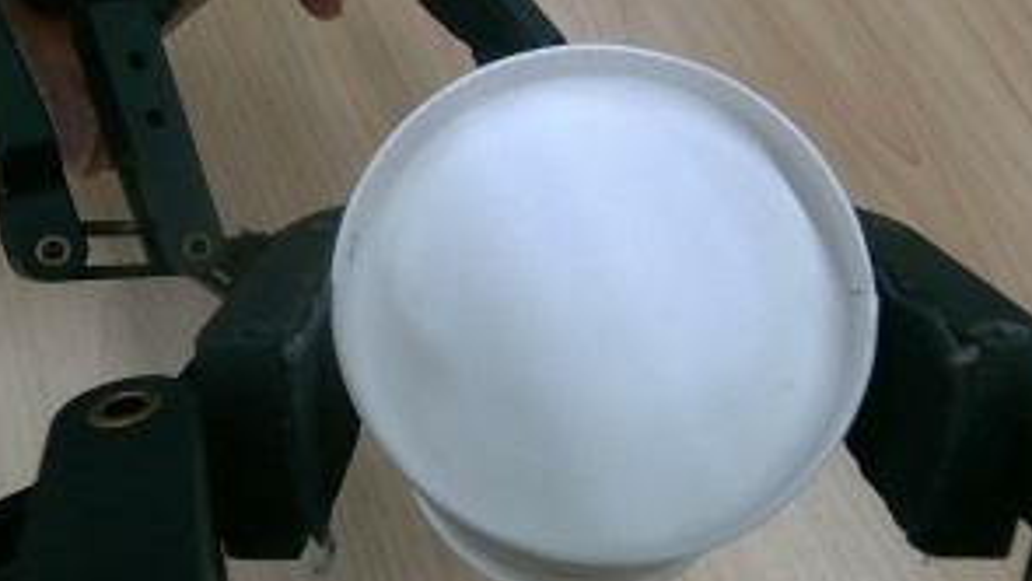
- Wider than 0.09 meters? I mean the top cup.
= no
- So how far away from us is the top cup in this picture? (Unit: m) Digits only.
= 0.078
